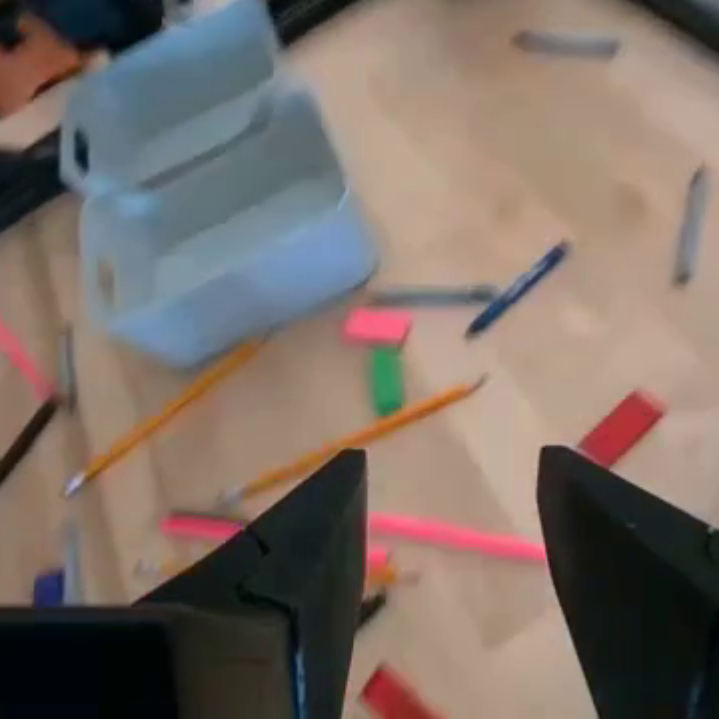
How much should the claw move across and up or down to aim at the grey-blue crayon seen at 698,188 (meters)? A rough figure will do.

Shift 0.19 m to the right and 0.02 m up.

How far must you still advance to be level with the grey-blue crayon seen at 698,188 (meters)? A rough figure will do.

0.33 m ahead.

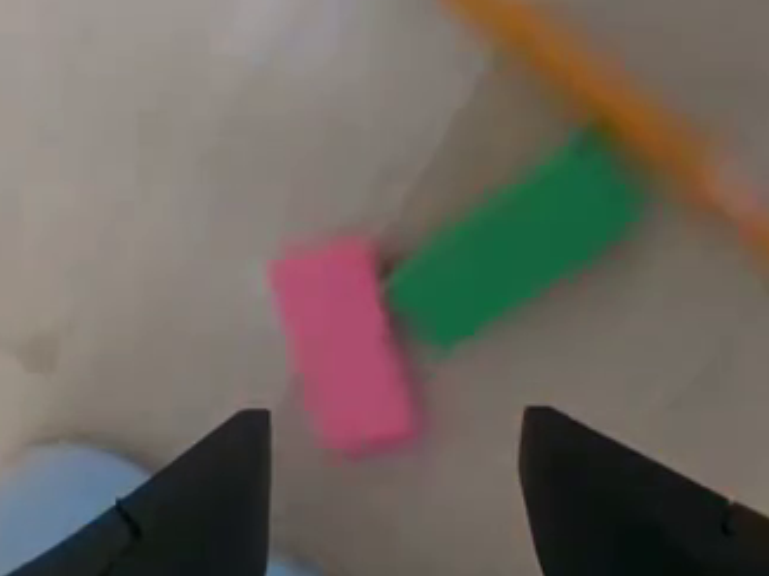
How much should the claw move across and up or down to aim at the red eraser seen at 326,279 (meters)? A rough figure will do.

Shift 0.01 m to the left and 0.01 m up.

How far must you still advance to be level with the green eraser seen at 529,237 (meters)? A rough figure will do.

0.04 m ahead.

